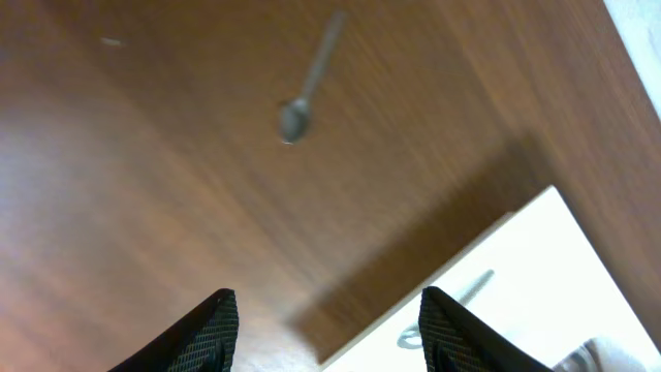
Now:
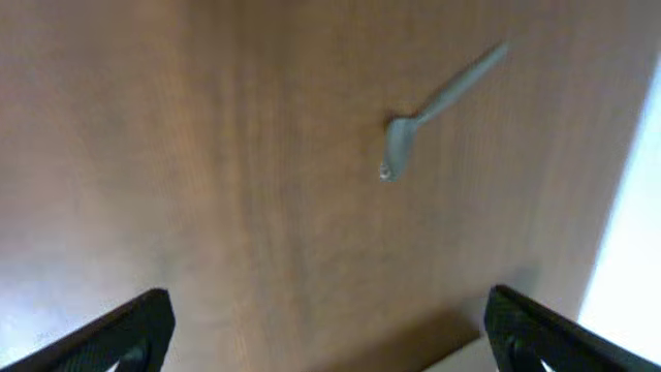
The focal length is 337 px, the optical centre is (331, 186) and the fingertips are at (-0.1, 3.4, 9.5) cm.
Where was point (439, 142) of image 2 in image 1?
[330, 98]
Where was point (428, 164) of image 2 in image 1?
[332, 116]
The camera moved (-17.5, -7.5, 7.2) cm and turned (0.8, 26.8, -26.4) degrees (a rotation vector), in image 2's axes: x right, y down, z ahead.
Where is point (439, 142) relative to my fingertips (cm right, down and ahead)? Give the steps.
Match in image 1: (330, 98)
Lens distortion: small
With the camera's turn undone = (330, 98) rotated by (-0.8, -26.8, 26.4) degrees = (211, 67)
Parallax in x = 211 - 439 = -228 px
Pixels from centre = 211 - 331 = -120 px
Depth = (focal length * move right - pixels from centre * move ahead) / parallax = (337 * (-17.5) - (-120) * 7.2) / (-228) = (-5897.5 - (-864)) / (-228) = -5033.5 / (-228) = 22.1 cm
Right of the camera = (x - centre x) * depth / focal length = (439 - 331) * 22.1 / 337 = 7.1 cm
Down from the camera = (y - centre y) * depth / focal length = (142 - 186) * 22.1 / 337 = -2.9 cm
From the fingertips = (right, down, depth) - fingertips = (7.1, -2.9, 22.1) - (-0.1, 3.4, 9.5) = (7.2, -6.3, 12.6) cm
Would the fingertips close on that exact spot? no
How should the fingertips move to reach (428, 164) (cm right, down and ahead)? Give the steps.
Match in image 1: (332, 116)
Lens distortion: small
With the camera's turn undone = (332, 116) rotated by (-0.8, -26.8, 26.4) degrees = (204, 85)
Parallax in x = 204 - 428 = -224 px
Pixels from centre = 204 - 331 = -127 px
Depth = (focal length * move right - pixels from centre * move ahead) / parallax = (337 * (-17.5) - (-127) * 7.2) / (-224) = (-5897.5 - (-914.4)) / (-224) = -4983.1 / (-224) = 22.2 cm
Right of the camera = (x - centre x) * depth / focal length = (428 - 331) * 22.2 / 337 = 6.4 cm
Down from the camera = (y - centre y) * depth / focal length = (164 - 186) * 22.2 / 337 = -1.4 cm
From the fingertips = (right, down, depth) - fingertips = (6.4, -1.4, 22.2) - (-0.1, 3.4, 9.5) = (6.5, -4.8, 12.7) cm
Would the fingertips close on that exact spot? no
